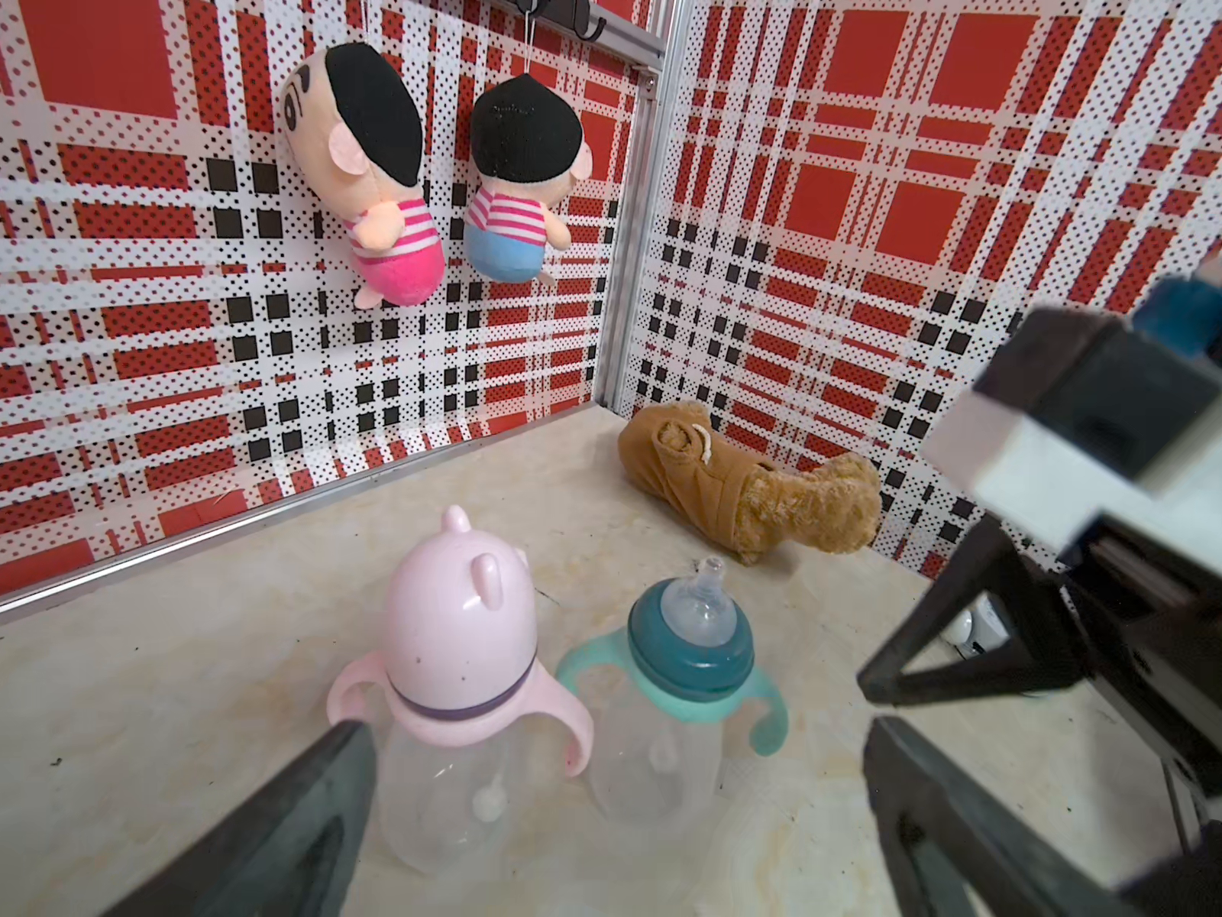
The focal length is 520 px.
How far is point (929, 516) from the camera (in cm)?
64.7
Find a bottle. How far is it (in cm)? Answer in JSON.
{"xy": [457, 670], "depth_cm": 20.7}
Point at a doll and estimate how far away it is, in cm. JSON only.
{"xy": [350, 116], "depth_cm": 35.5}
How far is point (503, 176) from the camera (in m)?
0.507
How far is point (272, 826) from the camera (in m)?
0.070
